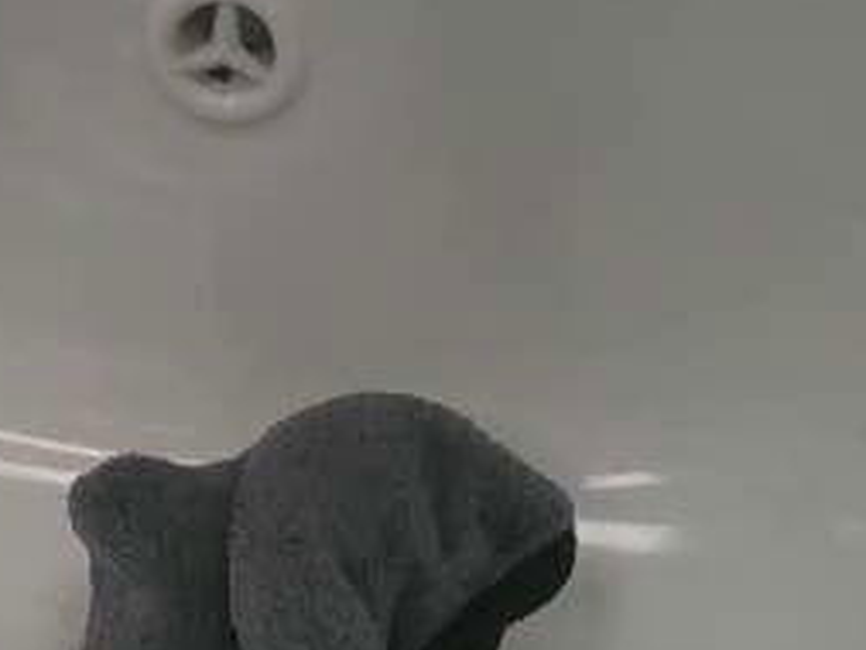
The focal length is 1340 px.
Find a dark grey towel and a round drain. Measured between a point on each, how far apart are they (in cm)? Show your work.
Dark grey towel: pixel (326, 583), depth ≈ 18.5 cm
Round drain: pixel (227, 63), depth ≈ 23.9 cm
Gap in the image plane ≈ 8.8 cm
Depth gap = 23.9 - 18.5 = 5.4 cm
Total distance = sqrt(gap in the image plane^2 + depth gap^2) = sqrt(8.8^2 + 5.4^2) = 10.3 cm
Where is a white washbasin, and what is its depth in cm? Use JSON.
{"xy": [830, 114], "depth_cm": 22.5}
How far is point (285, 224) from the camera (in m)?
0.26
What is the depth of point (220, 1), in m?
0.23
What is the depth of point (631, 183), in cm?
23.8
